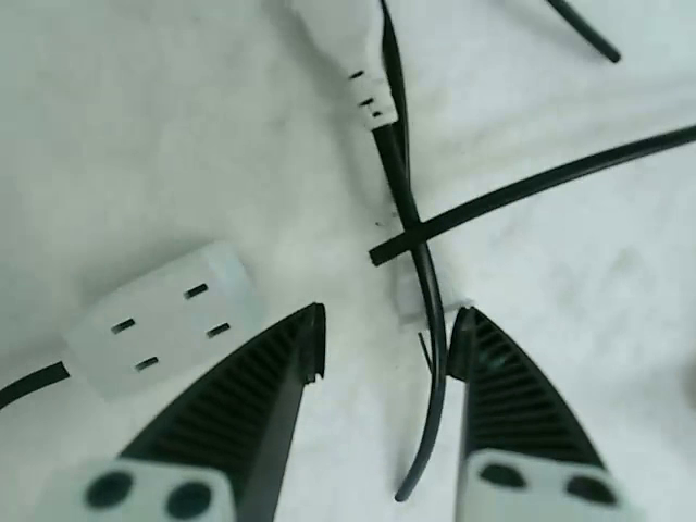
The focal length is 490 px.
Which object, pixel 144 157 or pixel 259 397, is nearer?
pixel 259 397

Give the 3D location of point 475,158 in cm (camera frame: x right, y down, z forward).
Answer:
(3.5, -3.1, 14.8)

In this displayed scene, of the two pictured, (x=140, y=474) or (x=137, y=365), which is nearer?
(x=140, y=474)

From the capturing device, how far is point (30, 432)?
5.99 inches

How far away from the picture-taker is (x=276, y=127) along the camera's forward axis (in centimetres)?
14.0

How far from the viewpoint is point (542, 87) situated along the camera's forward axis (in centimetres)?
14.5

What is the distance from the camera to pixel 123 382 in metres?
0.15

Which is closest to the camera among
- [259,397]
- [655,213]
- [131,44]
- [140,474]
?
[140,474]

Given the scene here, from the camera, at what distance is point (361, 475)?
0.546 ft

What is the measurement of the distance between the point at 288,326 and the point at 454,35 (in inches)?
3.69

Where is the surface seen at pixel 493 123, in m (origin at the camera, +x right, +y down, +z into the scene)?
(0.040, -0.041, 0.146)

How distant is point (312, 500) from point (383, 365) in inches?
2.09

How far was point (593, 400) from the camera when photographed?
170 mm

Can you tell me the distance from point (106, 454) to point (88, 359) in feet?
0.11

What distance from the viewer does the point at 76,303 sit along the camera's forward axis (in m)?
0.14

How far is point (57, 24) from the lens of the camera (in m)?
0.13

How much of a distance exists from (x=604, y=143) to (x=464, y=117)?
0.04 meters

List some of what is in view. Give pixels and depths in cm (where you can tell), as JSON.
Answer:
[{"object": "black cord", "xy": [419, 261]}, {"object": "white plug", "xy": [345, 45], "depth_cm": 13.3}]
